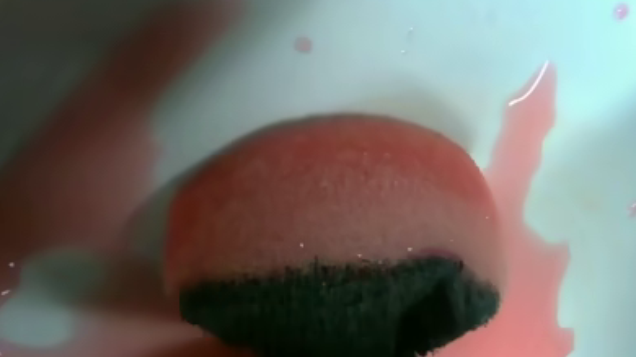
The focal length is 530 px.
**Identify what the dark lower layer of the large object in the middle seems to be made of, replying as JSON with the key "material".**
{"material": "rough scouring-pad fibre"}

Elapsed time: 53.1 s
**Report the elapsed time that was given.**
The elapsed time is 53.1 s.

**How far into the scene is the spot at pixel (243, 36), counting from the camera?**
approximately 0.069 m

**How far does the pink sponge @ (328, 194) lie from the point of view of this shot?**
approximately 0.079 m

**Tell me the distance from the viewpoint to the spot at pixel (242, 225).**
approximately 0.077 m

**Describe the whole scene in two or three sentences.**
A rounded pinkish-red sponge with a dark green, rough lower layer fills the middle of the view. Around it, pink-red liquid is spread in streaks and drops over a smooth, pale surface. The left side is darker and blurrier than the right.

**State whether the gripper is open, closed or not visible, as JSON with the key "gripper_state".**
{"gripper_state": "not visible"}

